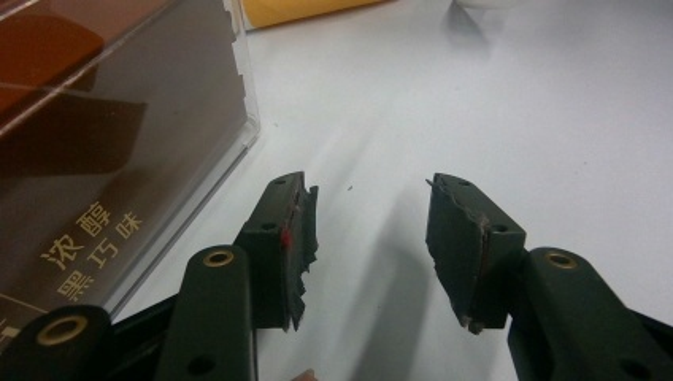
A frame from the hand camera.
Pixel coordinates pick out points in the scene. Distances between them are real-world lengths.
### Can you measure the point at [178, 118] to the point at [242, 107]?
It comes to 1.3 inches.

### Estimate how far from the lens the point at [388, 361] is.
The camera is 3.8 inches from the point at [388, 361].

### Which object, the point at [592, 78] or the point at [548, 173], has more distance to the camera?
The point at [592, 78], by depth.

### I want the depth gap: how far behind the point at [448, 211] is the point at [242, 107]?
Depth difference is 1.6 inches.

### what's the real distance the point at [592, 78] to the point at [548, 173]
roughly 3.0 inches

